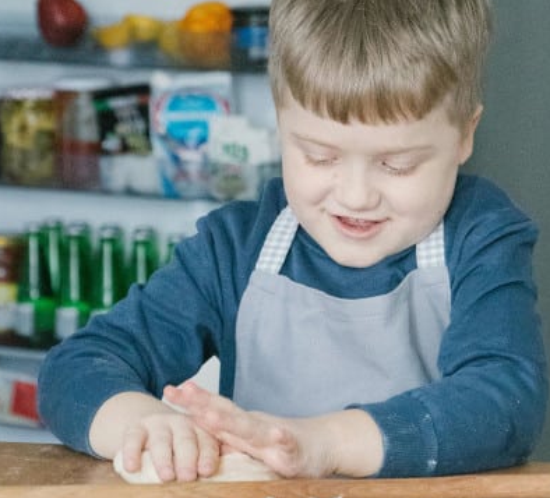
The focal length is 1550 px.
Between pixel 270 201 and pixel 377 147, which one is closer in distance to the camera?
pixel 377 147

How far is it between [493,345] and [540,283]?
4.82 ft

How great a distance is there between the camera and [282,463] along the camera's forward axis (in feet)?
3.82

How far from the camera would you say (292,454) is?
1.16 meters

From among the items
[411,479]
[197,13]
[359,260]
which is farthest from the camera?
[197,13]

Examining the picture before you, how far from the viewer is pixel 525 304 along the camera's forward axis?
1388 millimetres

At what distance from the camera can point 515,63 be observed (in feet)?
8.79

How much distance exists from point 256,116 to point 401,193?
1873 millimetres

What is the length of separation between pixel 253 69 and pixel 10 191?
0.78 meters

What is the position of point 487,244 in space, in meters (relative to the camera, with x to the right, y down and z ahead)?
(0.20, 0.00, 1.43)

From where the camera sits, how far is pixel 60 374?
138 cm

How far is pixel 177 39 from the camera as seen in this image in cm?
307

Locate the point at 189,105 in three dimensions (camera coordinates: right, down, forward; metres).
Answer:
(-0.17, -0.29, 3.10)

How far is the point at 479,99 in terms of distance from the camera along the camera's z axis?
1.40 m

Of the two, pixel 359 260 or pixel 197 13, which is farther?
pixel 197 13

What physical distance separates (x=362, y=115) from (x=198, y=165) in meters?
1.84

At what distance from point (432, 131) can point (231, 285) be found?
0.95 ft

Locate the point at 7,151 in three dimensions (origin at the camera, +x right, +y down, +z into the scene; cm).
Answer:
(-57, -21, 331)

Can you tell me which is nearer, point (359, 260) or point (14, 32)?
point (359, 260)

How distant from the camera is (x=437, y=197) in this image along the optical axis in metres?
1.36

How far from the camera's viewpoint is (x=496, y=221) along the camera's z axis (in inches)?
56.5

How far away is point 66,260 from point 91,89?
362 millimetres

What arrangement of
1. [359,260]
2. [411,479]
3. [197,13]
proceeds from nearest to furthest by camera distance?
[411,479]
[359,260]
[197,13]
